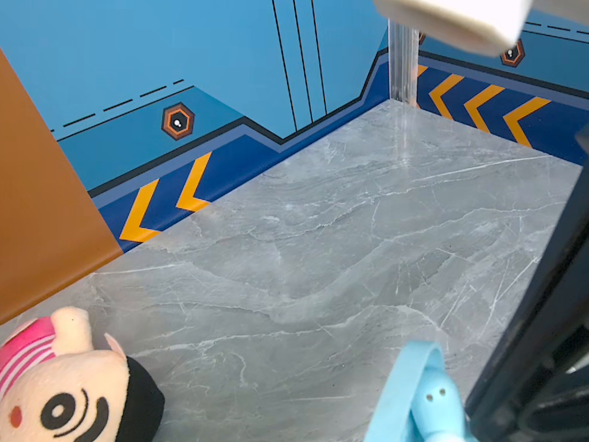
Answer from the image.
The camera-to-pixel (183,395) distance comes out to 0.398 m.
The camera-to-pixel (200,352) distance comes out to 0.431 m.
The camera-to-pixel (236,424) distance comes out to 0.364 m.
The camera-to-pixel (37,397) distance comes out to 0.313 m.
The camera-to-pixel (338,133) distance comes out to 0.722 m.
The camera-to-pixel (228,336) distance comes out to 0.438 m.
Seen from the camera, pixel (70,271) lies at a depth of 0.568 m.
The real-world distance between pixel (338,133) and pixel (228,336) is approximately 0.414 m.
